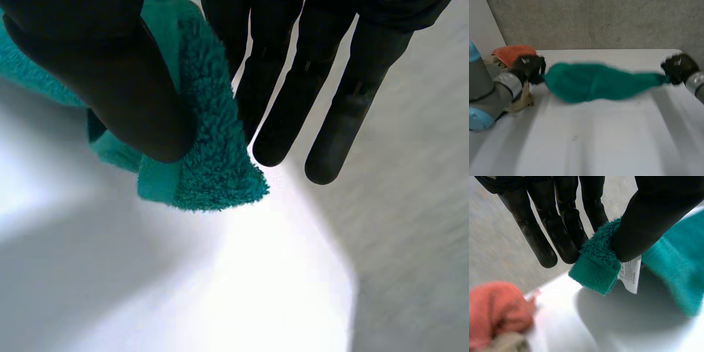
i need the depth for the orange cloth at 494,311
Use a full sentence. In camera coordinates, the orange cloth at 494,311 has a depth of 27.0 cm.
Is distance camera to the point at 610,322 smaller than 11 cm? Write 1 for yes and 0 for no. 0
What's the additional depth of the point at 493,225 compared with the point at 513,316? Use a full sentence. Depth-wise, the point at 493,225 exceeds the point at 513,316 by 23.2 cm.
